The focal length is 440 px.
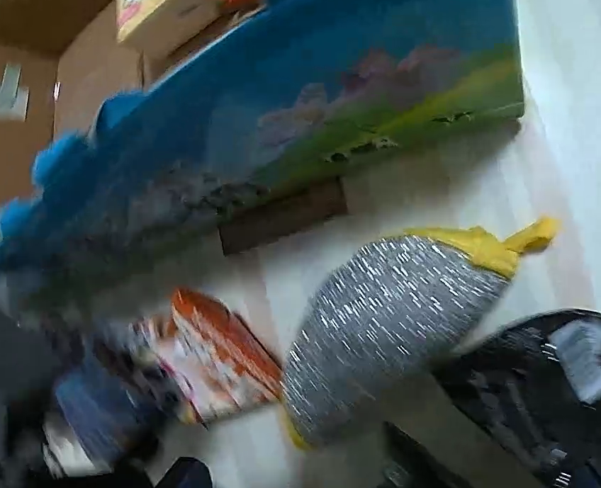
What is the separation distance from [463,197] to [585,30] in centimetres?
9.1

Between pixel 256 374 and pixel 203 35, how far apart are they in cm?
19.2

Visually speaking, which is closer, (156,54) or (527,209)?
(527,209)

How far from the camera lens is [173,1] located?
0.685 ft

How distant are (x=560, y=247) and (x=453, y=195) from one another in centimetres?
4.6

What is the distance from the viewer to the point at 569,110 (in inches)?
5.53

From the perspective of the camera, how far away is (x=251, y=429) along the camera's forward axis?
202 millimetres

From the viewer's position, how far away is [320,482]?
0.181 m

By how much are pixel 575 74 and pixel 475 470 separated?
16.8 centimetres

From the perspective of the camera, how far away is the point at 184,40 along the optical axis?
236 mm

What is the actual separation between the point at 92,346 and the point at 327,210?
0.117m

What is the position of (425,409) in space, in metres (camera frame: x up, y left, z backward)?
(-0.066, -0.049, -0.161)

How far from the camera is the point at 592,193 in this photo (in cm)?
13.6

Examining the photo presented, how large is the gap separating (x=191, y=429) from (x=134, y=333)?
6.7 centimetres

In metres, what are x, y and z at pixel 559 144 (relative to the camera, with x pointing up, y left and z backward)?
(0.043, -0.095, -0.144)

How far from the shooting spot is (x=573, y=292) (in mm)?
138

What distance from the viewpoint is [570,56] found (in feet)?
0.456

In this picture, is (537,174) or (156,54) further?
(156,54)

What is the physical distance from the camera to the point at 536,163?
0.148 meters

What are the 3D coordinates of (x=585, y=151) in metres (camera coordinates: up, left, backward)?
(0.040, -0.104, -0.137)
